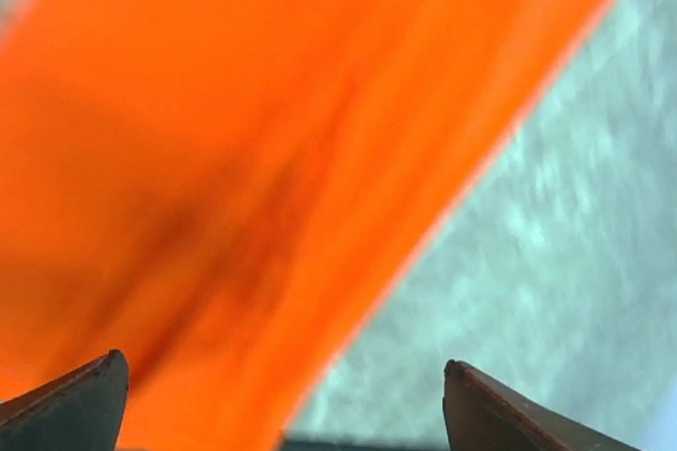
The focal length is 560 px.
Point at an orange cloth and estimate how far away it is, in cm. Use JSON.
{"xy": [191, 166], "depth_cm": 22.7}
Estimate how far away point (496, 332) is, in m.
0.403
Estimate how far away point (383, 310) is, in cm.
33.2
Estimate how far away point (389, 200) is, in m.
0.290
